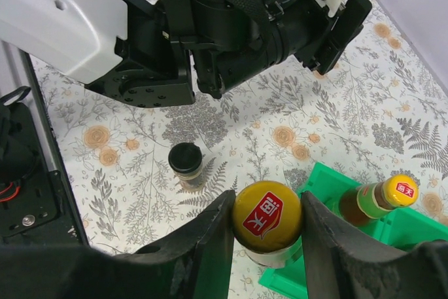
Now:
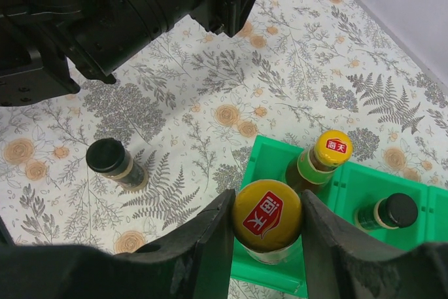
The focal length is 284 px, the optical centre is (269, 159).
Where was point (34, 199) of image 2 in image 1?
[104, 183]
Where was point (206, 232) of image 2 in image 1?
on the gripper
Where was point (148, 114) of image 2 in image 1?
[212, 123]
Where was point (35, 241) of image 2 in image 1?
[99, 221]
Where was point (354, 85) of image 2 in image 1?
[402, 128]
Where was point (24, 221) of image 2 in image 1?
[92, 201]
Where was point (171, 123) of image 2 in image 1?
[232, 135]
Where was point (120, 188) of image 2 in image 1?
[179, 187]
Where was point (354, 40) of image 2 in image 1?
[407, 85]
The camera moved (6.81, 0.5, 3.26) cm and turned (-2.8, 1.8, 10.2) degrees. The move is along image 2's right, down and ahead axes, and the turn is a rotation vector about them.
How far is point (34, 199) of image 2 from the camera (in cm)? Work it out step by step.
In image 1: (104, 183)
Lens distortion: small
Corrected for the turn = (104, 183) rotated by (2.8, -1.8, -10.2) degrees = (99, 199)
Disparity in x = 99 − 34 = 65 px
Pixels from centre = 99 − 269 = -170 px
Depth = (focal length × move right − pixels from centre × move ahead) ÷ disparity = (284 × 6.81 − (-170) × 3.26) ÷ 65 = (1934.04 − (-554.2)) ÷ 65 = 2488.24 ÷ 65 = 38.3 cm
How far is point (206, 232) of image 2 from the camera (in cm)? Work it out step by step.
In image 1: it moves with the camera, so can't triangulate
Estimated depth ≈ 8.7 cm
